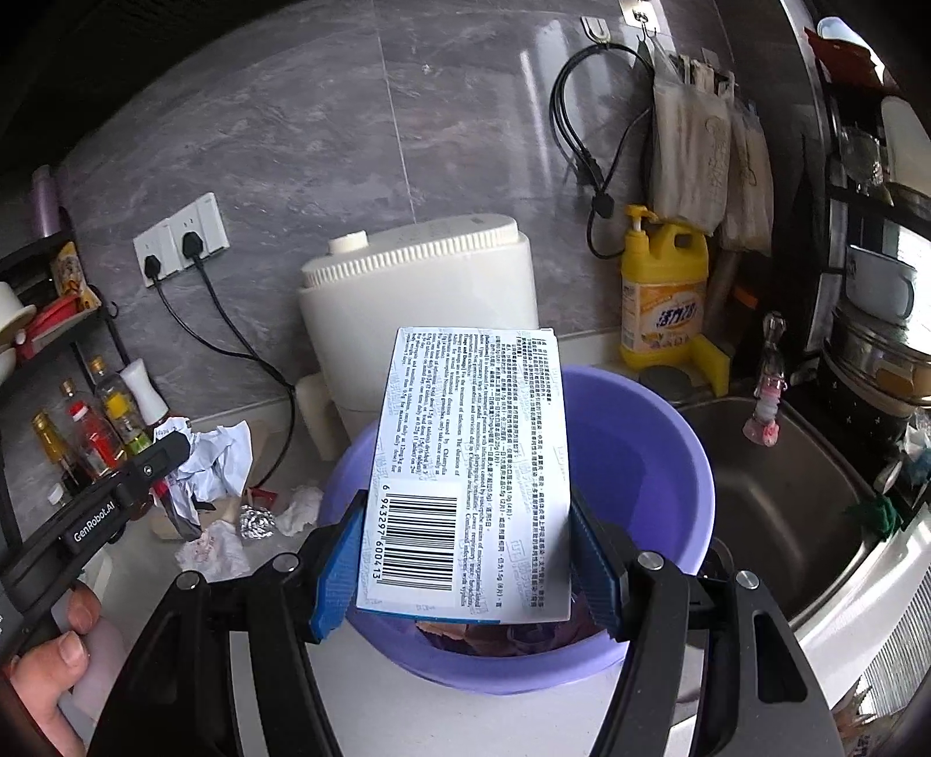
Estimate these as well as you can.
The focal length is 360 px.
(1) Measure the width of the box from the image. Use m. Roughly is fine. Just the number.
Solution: 0.06
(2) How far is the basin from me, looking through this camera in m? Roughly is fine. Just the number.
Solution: 0.18
